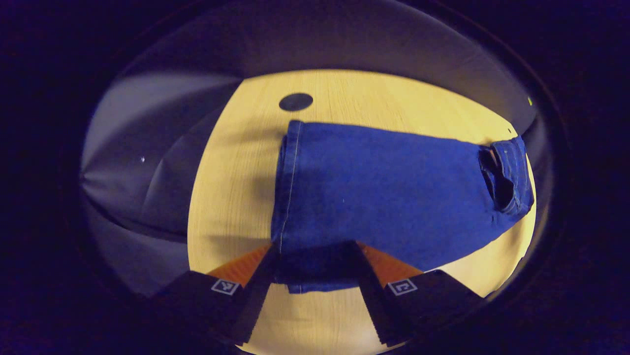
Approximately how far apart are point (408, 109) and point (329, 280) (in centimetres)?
31.6

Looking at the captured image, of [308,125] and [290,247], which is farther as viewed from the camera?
[308,125]

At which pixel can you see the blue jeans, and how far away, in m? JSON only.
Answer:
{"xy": [384, 188], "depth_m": 0.165}

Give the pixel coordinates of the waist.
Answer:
(507,170)

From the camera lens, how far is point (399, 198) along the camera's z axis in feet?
0.521

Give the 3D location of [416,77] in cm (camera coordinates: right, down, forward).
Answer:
(24.1, -27.5, 23.3)

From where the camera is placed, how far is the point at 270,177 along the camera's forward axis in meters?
0.184

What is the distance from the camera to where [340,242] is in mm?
144

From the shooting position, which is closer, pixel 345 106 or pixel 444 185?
pixel 444 185

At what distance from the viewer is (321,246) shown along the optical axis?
0.144 m

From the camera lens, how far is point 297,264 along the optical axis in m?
0.137

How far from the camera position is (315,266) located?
0.136 meters

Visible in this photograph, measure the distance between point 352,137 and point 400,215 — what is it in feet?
0.405

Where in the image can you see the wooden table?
(236, 162)

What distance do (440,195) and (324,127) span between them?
18.8 cm

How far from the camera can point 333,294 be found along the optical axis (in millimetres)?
128

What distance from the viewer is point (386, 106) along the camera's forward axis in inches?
8.86

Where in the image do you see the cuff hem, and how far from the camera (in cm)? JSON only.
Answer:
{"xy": [288, 182], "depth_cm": 17.4}

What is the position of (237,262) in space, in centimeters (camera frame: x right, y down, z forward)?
(-6.1, 7.4, 9.9)

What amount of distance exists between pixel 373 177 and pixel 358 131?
0.076 meters
